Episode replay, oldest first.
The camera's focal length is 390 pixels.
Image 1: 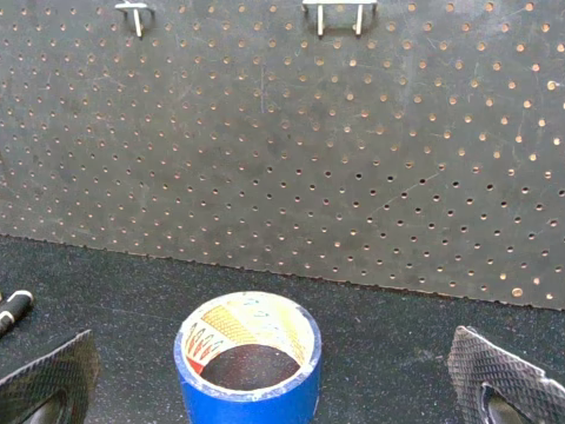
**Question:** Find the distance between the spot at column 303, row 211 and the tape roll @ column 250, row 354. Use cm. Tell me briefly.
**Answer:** ~13.2 centimeters

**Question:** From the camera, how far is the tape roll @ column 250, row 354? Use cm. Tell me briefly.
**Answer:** Around 29.0 centimeters.

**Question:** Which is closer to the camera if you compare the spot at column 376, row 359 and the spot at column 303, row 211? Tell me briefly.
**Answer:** Closer: the spot at column 376, row 359

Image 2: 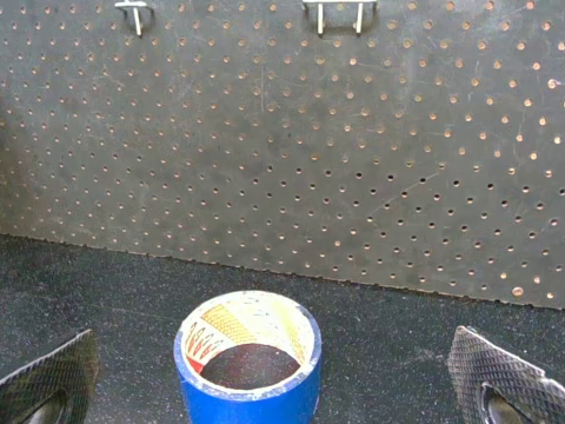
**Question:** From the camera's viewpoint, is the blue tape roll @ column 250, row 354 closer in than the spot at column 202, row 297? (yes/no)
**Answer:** Yes

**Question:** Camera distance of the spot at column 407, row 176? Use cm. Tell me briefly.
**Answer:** I'd estimate 32.1 centimeters.

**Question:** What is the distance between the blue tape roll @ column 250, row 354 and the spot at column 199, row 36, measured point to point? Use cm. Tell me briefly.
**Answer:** Looks like 26.0 centimeters.

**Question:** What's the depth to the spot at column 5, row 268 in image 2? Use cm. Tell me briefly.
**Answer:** 38.4 centimeters or so.

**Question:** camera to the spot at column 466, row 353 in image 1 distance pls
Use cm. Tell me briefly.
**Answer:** Approximately 9.2 centimeters.

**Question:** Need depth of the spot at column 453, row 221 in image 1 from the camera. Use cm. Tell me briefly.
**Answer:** Depth: 32.6 centimeters.

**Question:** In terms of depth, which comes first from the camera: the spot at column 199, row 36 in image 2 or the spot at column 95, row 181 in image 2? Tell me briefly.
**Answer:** The spot at column 199, row 36 in image 2 is closest.

